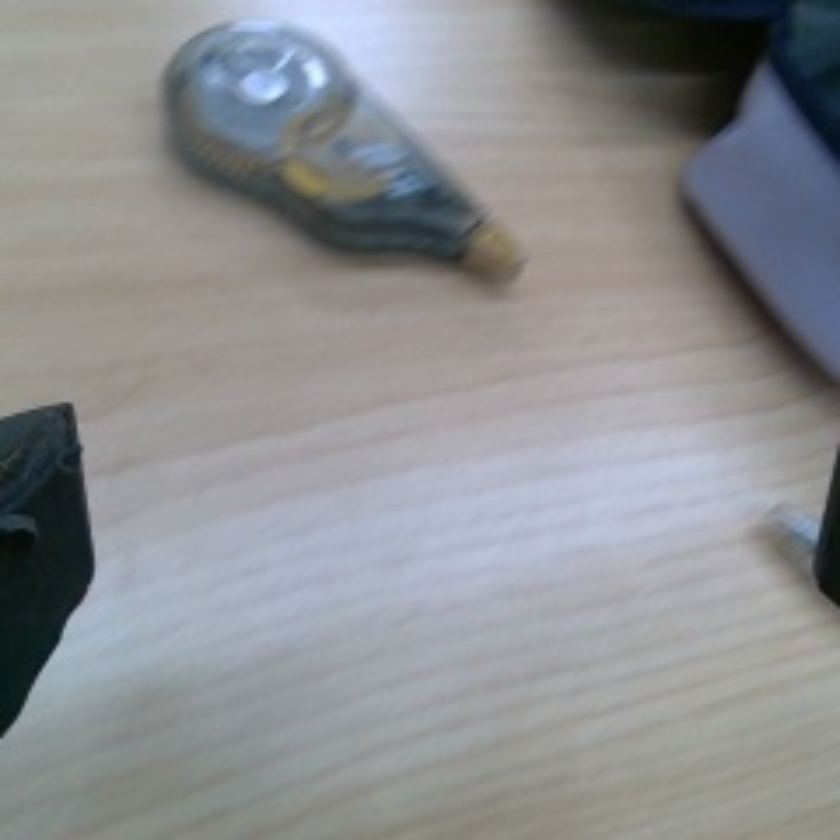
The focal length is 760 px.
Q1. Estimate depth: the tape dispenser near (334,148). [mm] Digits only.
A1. 184

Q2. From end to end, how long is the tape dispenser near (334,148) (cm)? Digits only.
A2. 10

